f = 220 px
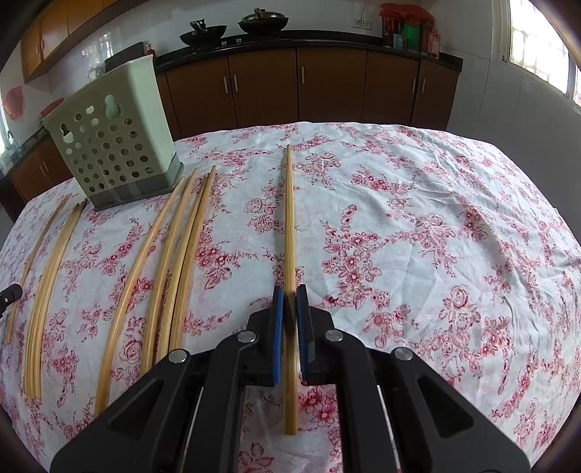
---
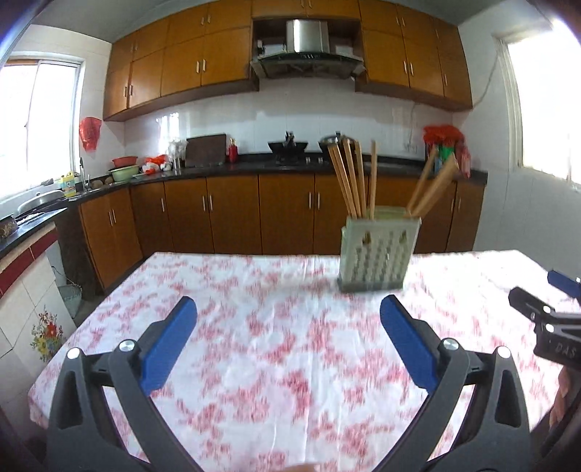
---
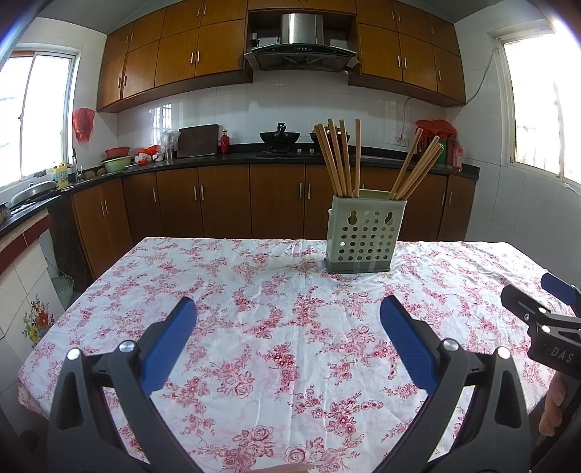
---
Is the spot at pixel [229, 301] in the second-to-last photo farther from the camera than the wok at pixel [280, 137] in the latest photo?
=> No
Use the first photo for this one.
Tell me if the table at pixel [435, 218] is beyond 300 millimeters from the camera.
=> No
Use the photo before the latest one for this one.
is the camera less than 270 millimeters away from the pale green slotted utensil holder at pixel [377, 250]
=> No
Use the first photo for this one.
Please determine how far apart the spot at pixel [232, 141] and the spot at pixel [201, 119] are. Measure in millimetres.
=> 1153
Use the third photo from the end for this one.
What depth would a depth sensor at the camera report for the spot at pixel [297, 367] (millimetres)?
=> 103
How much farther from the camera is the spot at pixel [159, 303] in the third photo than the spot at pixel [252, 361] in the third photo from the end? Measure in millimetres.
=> 226
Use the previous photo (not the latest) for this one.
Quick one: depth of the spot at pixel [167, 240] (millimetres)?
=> 1650
